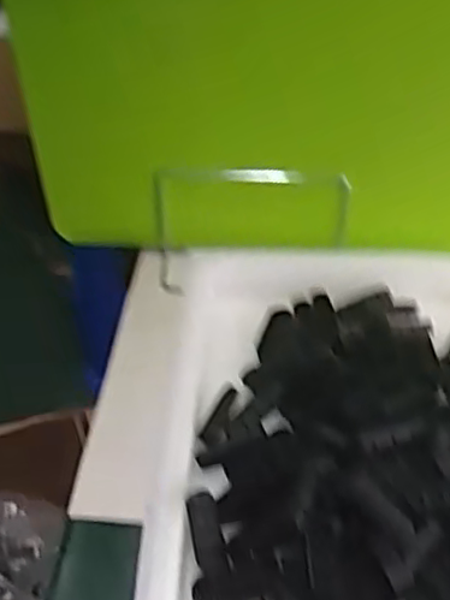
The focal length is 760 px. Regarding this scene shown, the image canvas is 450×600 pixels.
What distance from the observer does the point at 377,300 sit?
578mm

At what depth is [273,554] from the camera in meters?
0.405

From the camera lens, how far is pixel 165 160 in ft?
1.946

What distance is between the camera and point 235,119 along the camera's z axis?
1.761 ft

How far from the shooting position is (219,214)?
2.043 ft

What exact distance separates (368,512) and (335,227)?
287 millimetres

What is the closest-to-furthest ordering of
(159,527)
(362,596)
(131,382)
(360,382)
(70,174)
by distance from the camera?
(362,596), (159,527), (360,382), (131,382), (70,174)

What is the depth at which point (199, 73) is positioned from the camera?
48.7 centimetres

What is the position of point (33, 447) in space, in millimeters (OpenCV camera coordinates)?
(-283, 221, 1126)

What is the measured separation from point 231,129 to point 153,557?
29.6 centimetres

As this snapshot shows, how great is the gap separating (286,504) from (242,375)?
0.127 meters

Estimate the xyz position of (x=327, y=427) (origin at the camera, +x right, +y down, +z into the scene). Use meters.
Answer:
(0.063, 0.078, 0.457)

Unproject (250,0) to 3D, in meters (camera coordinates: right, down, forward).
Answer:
(0.014, -0.141, 0.403)

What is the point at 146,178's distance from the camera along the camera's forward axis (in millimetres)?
610

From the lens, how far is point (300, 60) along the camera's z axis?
1.524ft

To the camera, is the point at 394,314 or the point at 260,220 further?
the point at 260,220

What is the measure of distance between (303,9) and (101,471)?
0.289 m

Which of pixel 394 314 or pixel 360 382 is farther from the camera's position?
pixel 394 314

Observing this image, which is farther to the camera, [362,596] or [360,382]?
[360,382]

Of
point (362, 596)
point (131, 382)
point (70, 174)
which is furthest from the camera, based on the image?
point (70, 174)

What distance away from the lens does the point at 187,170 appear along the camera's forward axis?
23.61 inches

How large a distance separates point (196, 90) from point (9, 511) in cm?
81.8

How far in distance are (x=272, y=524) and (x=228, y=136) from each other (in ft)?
0.911
